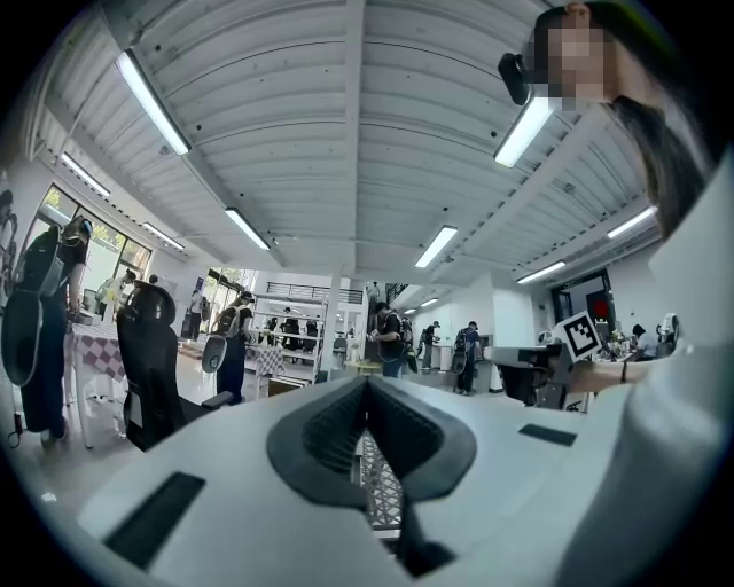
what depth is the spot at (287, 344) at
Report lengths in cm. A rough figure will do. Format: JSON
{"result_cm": 393}

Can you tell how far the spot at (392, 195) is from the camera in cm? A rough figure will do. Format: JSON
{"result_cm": 202}

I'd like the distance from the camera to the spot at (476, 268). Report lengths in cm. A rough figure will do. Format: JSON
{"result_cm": 363}

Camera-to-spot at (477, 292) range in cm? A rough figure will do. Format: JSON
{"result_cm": 391}

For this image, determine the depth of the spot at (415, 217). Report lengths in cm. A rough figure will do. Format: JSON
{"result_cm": 236}

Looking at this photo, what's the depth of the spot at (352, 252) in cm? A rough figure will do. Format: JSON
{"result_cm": 328}

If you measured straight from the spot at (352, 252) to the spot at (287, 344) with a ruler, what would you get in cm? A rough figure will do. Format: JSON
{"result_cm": 272}

